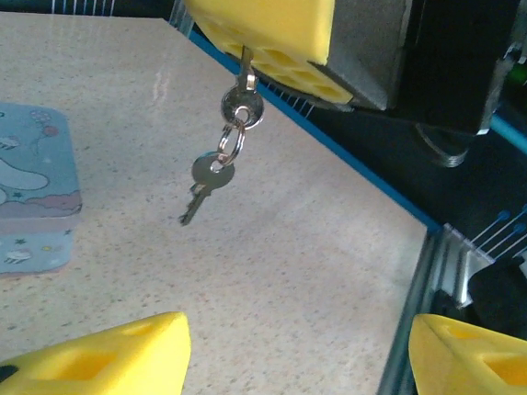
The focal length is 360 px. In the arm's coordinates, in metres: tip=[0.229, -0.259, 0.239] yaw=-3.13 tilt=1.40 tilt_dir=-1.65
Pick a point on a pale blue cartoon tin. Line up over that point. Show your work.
Pale blue cartoon tin: at (40, 187)
Spot straight below the gripper: below the image
Error right in the image ~ -0.138 m
Error up in the image ~ 0.154 m
Image right, in the arm's axes = (cos(yaw), sin(yaw)) = (cos(-3.13), sin(-3.13)) = (-1.000, -0.012)
Image up, in the arm's axes = (-sin(yaw), cos(yaw)) = (0.012, -1.000)
Move = error right * image right + error up * image up = -0.138 * (-1.000, -0.012) + 0.154 * (0.012, -1.000) = (0.140, -0.152) m
Goal = tip + move = (0.229, -0.259) + (0.140, -0.152) = (0.369, -0.411) m
Distance to move = sqrt(0.140**2 + (-0.152)**2) = 0.207 m
Lined up before moving (within 0.02 m)? 0.207 >= 0.02, so no
